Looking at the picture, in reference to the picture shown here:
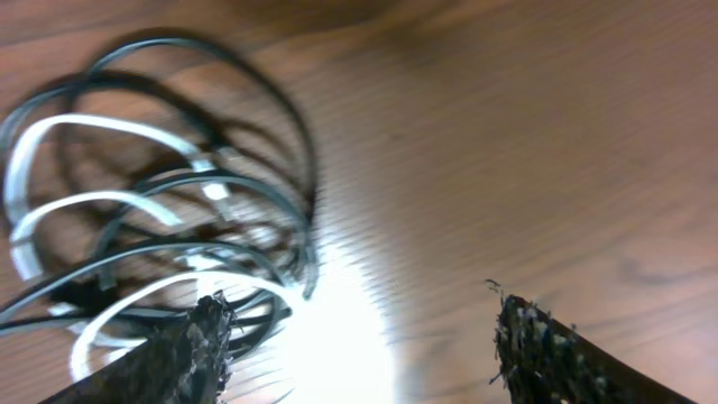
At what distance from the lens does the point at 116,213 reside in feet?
0.581

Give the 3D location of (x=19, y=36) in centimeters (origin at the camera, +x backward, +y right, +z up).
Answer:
(-15.0, -13.9, 6.8)

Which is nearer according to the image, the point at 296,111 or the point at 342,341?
the point at 296,111

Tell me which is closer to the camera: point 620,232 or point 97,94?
point 97,94

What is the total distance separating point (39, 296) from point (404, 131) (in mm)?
203

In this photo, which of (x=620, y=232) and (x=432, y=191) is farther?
(x=620, y=232)

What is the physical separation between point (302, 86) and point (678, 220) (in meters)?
0.259

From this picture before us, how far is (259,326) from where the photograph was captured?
20.9 cm

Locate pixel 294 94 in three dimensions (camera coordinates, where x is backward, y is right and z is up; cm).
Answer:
(-17.6, -2.9, 5.1)

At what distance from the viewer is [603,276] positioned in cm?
24.3

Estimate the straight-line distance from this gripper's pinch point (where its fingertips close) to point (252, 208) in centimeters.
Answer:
11.2

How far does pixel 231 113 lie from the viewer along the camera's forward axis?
0.568ft

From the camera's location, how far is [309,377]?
0.742ft

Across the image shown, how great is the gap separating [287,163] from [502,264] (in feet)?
0.474

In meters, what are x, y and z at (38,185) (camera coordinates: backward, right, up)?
(-0.168, -0.147, 0.007)

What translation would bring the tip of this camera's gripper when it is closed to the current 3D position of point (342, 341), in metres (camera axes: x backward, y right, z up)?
(-0.128, -0.008, -0.052)

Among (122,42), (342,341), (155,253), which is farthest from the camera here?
(342,341)

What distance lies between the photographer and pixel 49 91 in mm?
157

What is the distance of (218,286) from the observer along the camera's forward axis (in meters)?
0.198

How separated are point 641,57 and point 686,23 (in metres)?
0.029

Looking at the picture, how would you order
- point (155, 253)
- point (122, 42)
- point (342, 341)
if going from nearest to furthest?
point (122, 42)
point (155, 253)
point (342, 341)

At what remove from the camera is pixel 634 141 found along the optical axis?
21.6 centimetres

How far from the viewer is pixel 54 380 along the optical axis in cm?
19.8

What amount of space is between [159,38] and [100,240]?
102 millimetres

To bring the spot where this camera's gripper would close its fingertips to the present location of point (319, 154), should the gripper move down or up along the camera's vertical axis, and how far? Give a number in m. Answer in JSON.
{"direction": "up", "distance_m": 0.058}

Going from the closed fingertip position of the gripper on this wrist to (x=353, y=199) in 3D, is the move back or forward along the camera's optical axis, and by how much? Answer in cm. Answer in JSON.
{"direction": "forward", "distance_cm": 10.2}

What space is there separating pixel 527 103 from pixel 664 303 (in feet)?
0.634
